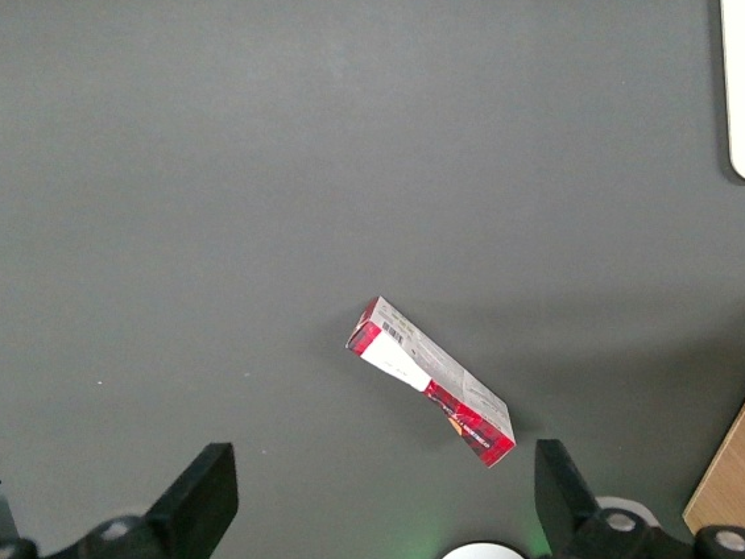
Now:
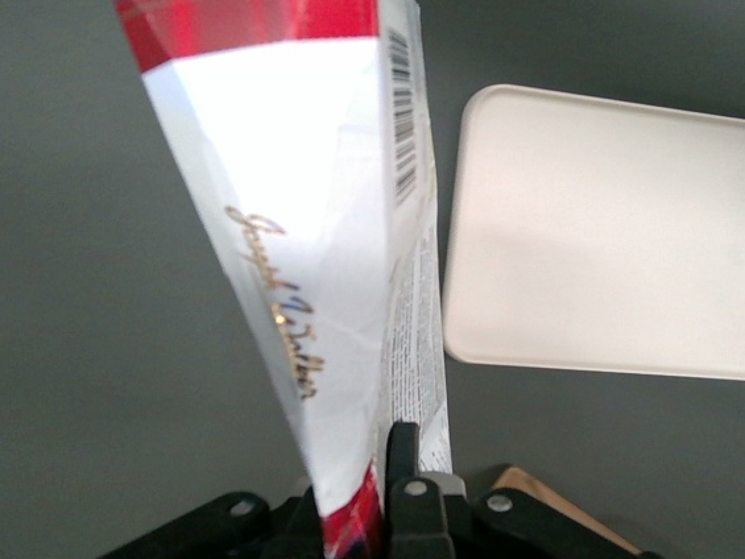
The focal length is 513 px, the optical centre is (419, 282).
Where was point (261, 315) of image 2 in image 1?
moved
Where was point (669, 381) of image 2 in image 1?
out of view
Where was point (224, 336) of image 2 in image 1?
[539, 218]
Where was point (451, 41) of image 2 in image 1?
out of view
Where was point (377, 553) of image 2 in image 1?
on the gripper
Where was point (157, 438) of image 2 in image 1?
[503, 314]
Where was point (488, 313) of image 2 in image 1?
out of view
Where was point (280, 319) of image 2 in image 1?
moved
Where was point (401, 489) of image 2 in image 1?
on the gripper
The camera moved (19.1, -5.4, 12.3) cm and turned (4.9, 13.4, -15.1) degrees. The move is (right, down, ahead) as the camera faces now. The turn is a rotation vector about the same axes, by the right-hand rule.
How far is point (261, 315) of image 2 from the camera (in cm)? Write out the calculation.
Same point in image 1: it moved, so can't triangulate
Depth ≈ 7.6 cm
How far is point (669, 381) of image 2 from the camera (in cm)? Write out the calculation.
Same point in image 1: out of view, so can't triangulate
Depth ≈ 53.8 cm
